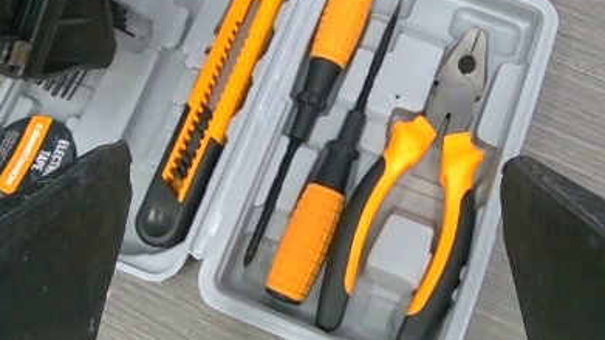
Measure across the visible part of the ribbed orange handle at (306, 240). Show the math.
Actual span ≈ 5.4 cm
Endpoints: (283, 299), (327, 188)
Span in pixels = sqrt((327 - 283)^2 + (299 - 188)^2) = 119 px
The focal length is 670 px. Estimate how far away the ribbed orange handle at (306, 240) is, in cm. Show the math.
Depth = focal length * actual span / span in pixels = 670 * 5.4 / 119 = 30.4 cm
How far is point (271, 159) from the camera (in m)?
0.33
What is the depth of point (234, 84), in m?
0.33
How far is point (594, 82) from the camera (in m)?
0.35
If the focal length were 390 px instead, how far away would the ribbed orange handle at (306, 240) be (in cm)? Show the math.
Depth = focal length * actual span / span in pixels = 390 * 5.4 / 119 = 17.7 cm
